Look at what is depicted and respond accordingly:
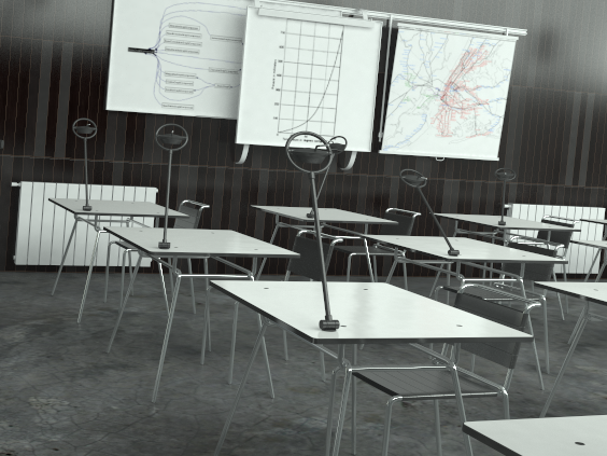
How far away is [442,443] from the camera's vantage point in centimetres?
393

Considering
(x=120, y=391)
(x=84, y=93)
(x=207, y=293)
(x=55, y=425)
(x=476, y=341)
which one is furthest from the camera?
(x=84, y=93)

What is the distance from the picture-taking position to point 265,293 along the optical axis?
10.4 feet

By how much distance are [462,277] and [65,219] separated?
139 inches

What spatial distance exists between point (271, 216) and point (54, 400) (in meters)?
4.07

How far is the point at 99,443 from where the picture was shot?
11.6ft

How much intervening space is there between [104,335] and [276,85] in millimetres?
2988

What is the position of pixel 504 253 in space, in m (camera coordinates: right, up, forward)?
(1.01, -0.13, 4.96)

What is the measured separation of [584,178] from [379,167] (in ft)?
7.18

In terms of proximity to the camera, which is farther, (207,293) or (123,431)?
(207,293)

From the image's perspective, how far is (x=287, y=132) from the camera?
7.62 metres

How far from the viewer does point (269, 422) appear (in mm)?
3989

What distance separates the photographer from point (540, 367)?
544 centimetres

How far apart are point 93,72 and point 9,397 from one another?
12.1 ft

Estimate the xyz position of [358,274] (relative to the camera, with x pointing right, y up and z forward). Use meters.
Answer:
(0.47, -0.39, 8.33)

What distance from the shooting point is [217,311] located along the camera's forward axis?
6.25 metres

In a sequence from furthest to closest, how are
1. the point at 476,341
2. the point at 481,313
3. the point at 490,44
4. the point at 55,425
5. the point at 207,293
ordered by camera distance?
the point at 490,44, the point at 207,293, the point at 55,425, the point at 481,313, the point at 476,341

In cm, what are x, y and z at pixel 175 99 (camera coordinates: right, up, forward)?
(-100, 100, 739)

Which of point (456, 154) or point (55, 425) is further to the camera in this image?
point (456, 154)

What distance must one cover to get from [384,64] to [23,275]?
349 centimetres

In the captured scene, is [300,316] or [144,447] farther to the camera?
[144,447]

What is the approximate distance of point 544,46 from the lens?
883 centimetres

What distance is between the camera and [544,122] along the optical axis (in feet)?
29.3
